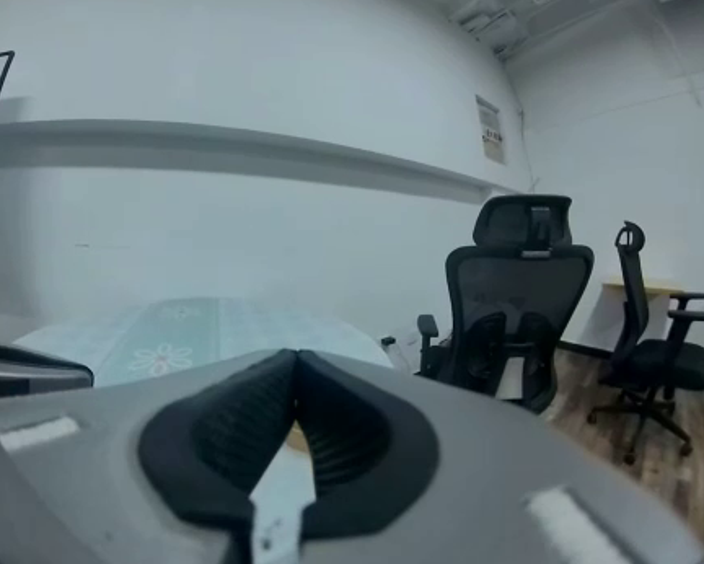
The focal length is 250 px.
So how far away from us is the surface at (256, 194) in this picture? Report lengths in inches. 40.7 inches
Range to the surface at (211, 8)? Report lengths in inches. 22.5 inches
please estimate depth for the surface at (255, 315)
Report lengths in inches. 34.1 inches
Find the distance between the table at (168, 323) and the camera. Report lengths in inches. 26.7 inches
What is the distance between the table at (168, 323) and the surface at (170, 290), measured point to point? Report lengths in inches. 12.1 inches
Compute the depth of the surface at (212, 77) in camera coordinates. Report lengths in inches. 26.9 inches
